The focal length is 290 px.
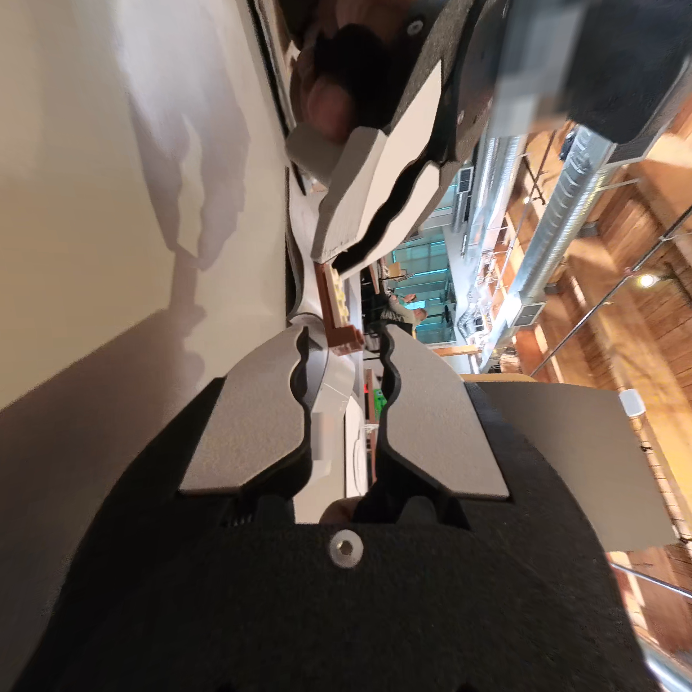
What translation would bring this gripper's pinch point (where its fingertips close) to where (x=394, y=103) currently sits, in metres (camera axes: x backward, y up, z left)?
(0.034, 0.084, -0.019)

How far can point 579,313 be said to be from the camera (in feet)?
13.753

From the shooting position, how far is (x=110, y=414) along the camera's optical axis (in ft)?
0.364

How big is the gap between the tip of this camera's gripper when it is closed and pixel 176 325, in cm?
8.6

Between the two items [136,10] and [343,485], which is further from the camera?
[343,485]

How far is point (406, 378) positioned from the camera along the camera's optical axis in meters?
0.095

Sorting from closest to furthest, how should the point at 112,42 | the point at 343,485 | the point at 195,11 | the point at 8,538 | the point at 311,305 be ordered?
the point at 8,538 < the point at 112,42 < the point at 195,11 < the point at 311,305 < the point at 343,485

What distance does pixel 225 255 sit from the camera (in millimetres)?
198

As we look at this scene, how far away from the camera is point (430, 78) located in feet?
0.387

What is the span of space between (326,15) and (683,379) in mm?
4166

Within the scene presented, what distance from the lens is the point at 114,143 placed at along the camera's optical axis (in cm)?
12.6

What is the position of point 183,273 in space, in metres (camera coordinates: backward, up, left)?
(-0.157, 0.039, 0.088)

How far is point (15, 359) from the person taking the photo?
86 mm

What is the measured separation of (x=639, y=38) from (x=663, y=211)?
343.2 cm

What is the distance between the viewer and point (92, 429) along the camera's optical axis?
104mm

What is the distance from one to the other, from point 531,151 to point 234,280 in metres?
6.002

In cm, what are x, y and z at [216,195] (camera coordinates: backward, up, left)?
(-19.6, 10.2, 8.7)

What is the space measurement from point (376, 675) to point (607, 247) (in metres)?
4.866

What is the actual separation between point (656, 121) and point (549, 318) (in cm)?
544.9

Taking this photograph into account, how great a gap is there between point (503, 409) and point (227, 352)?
54.3 centimetres

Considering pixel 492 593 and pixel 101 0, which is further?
pixel 101 0

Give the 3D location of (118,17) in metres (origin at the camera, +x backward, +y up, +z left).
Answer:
(-0.136, 0.154, 0.107)

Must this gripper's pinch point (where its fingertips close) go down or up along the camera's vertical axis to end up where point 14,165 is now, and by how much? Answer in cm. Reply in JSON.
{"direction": "up", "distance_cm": 4.9}

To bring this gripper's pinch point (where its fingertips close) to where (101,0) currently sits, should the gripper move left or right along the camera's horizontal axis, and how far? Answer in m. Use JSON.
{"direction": "left", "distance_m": 0.107}

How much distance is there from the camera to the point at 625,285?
330.9 cm

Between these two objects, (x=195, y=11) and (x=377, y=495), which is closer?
(x=377, y=495)

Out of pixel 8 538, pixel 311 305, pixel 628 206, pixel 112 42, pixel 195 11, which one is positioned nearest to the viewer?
pixel 8 538
